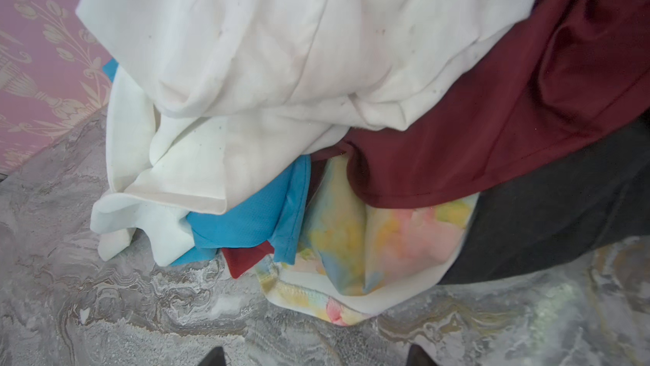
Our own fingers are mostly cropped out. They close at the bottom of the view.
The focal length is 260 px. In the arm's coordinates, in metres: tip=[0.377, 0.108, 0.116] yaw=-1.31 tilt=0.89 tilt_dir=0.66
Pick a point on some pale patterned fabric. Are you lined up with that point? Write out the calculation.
Pale patterned fabric: at (374, 243)
Spot straight below the gripper: (372, 333)
Error right in the image: about 0.017 m
Error up in the image: about 0.047 m
Image right, in the arm's axes = (cos(yaw), sin(yaw)) = (cos(-1.31), sin(-1.31)) = (0.258, -0.966)
Image up, in the arm's axes = (-sin(yaw), cos(yaw)) = (0.966, 0.258)
Move = error right * image right + error up * image up = 0.017 * (0.258, -0.966) + 0.047 * (0.966, 0.258) = (0.050, -0.004) m
Target = tip + move = (0.377, 0.108) + (0.050, -0.004) = (0.427, 0.104) m
Distance to move = sqrt(0.050^2 + (-0.004)^2) = 0.050 m
Lined up (within 0.02 m)? 0.050 >= 0.02, so no
